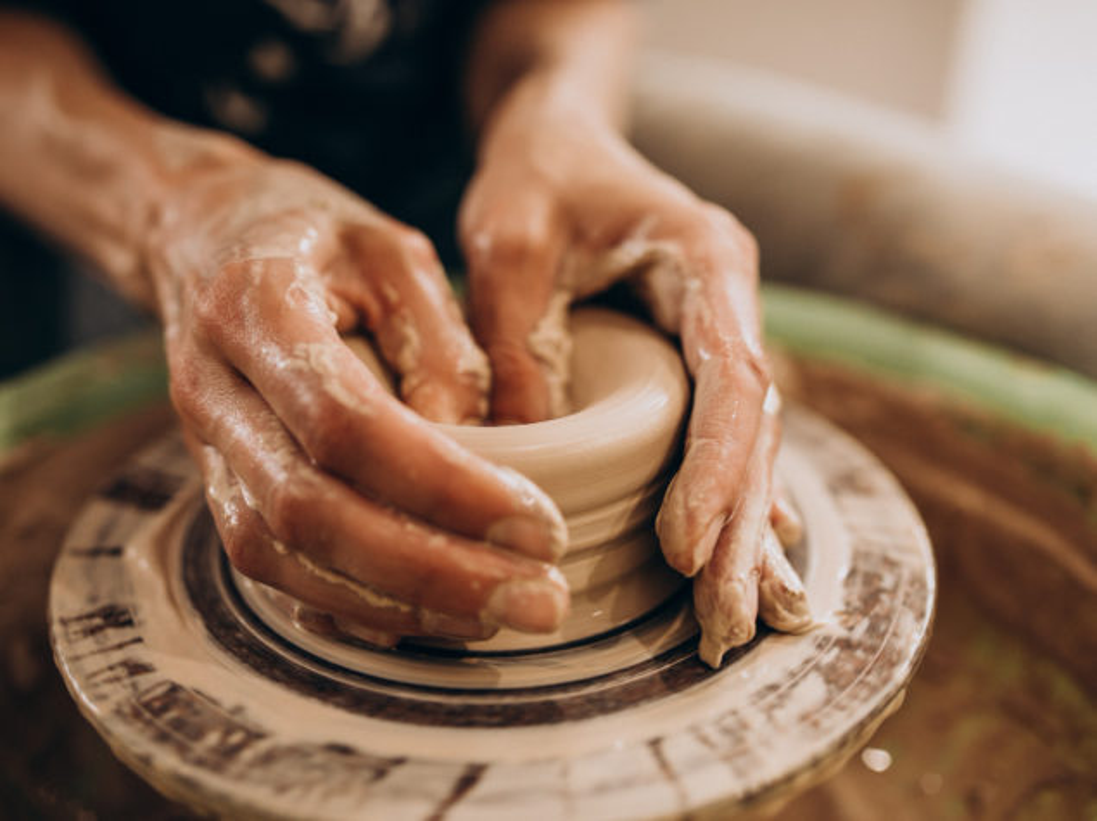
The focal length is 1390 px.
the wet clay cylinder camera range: 37.1 cm
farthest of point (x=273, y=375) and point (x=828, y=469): point (x=828, y=469)
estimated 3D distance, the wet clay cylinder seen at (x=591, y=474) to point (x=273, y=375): 8.7 cm
